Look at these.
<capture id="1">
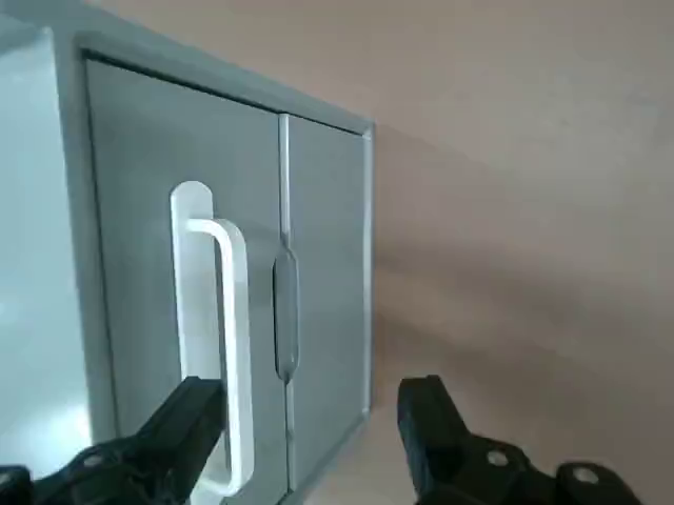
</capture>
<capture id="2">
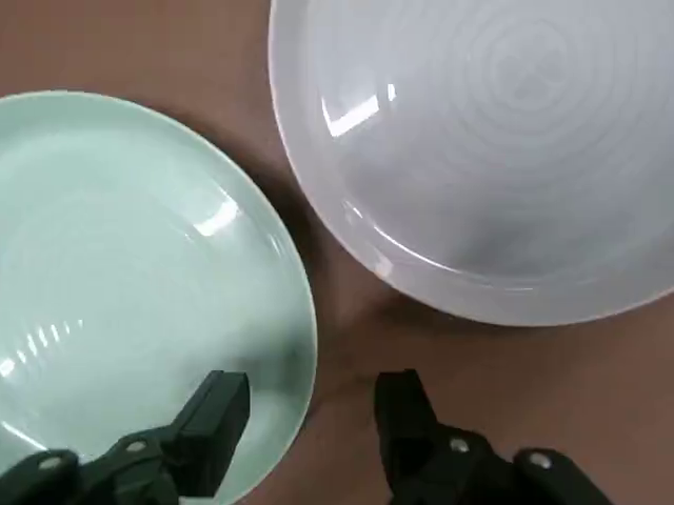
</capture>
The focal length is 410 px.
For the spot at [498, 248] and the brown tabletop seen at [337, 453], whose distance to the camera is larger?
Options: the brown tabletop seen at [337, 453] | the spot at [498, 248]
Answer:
the brown tabletop seen at [337, 453]
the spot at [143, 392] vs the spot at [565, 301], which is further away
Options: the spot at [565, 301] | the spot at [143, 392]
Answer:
the spot at [143, 392]
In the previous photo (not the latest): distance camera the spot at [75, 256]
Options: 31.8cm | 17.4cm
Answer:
17.4cm
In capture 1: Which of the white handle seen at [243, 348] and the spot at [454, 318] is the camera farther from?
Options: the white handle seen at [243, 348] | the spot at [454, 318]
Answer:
the spot at [454, 318]
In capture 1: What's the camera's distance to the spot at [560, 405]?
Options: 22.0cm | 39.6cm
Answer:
39.6cm
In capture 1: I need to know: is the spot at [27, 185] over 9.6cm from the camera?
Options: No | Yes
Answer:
Yes
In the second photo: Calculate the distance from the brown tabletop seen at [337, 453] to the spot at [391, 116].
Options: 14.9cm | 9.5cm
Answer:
14.9cm
